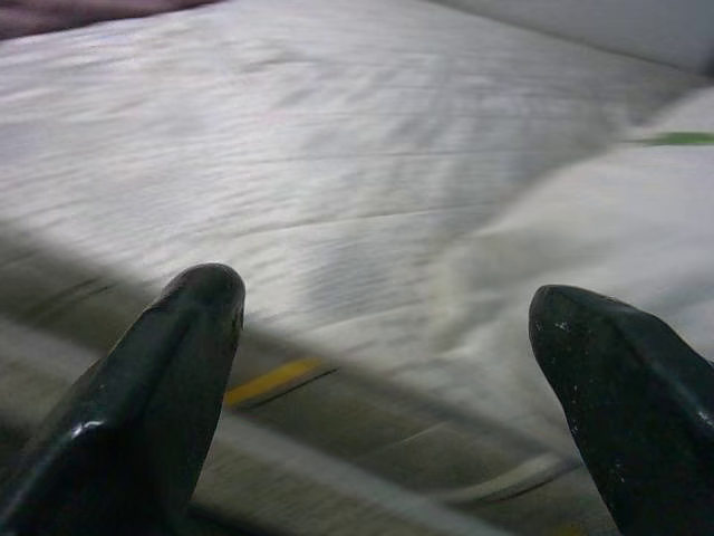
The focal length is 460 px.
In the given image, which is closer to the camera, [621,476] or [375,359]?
[621,476]

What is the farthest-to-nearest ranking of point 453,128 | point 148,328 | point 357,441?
point 453,128 → point 357,441 → point 148,328

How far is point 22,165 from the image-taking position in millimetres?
310

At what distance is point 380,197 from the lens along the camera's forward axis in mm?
376

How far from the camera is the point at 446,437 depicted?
0.848 feet

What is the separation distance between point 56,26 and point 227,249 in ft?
1.300

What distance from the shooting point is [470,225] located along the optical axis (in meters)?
0.378

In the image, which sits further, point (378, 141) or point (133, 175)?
point (378, 141)

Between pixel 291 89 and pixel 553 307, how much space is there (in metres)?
0.469

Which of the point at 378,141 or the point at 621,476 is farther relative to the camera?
the point at 378,141

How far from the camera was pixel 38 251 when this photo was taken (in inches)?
11.51

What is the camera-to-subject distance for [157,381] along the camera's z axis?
2.39 inches

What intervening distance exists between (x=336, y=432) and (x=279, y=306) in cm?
8.5

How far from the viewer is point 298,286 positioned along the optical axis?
28.1 cm

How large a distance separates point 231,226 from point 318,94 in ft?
0.866

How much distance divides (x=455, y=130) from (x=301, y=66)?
206 millimetres

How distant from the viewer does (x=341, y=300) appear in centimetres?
27.9

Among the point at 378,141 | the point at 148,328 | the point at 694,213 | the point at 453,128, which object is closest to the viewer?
the point at 148,328

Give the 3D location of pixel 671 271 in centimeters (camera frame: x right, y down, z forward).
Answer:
(14.8, 0.2, 21.5)

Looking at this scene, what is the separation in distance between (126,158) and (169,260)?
0.116 metres

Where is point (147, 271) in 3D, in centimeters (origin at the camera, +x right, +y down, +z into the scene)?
(-12.9, 0.3, 27.8)

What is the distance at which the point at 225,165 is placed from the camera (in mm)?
361

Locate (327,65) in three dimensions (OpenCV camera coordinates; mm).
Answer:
(-41, -261, 589)
